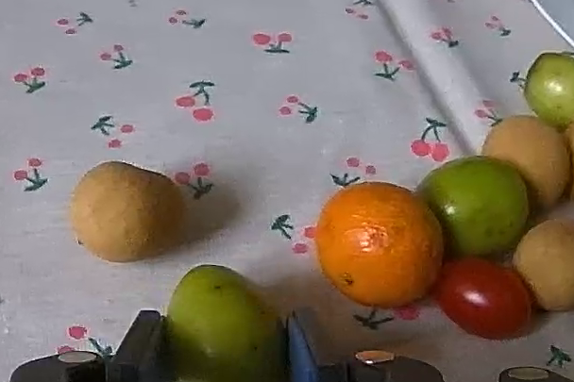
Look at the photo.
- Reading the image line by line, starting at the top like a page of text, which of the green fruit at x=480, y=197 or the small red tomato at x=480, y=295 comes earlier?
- The green fruit
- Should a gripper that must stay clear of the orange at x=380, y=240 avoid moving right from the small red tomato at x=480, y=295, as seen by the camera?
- No
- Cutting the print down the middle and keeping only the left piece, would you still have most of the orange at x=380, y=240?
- No
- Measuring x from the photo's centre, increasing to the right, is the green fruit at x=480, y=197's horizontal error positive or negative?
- Positive
